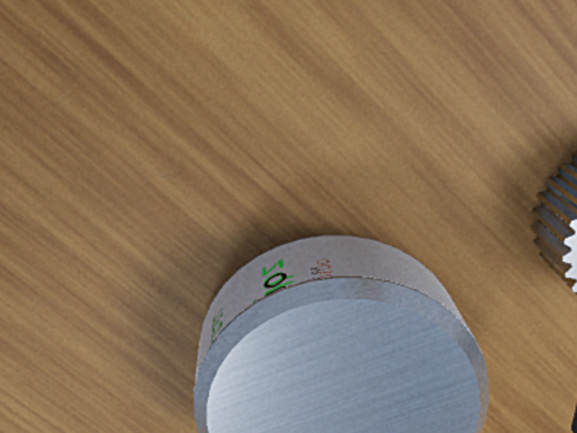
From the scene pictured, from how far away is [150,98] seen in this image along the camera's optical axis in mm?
177

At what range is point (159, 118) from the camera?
0.589 ft

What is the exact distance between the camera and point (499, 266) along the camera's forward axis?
0.676 ft

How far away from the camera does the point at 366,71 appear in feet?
0.585

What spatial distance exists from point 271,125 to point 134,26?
0.047 meters

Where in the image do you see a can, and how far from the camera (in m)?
(337, 378), 0.176 m

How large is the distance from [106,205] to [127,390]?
6.9 centimetres

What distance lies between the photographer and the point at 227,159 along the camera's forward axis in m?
0.186

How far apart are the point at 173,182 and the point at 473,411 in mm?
108

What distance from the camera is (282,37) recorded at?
173mm

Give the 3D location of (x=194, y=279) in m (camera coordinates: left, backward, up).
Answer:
(0.030, -0.201, -0.020)

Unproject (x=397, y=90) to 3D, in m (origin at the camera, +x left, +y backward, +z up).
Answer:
(-0.031, -0.181, 0.036)

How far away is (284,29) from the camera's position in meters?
0.172

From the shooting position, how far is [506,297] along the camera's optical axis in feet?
0.691
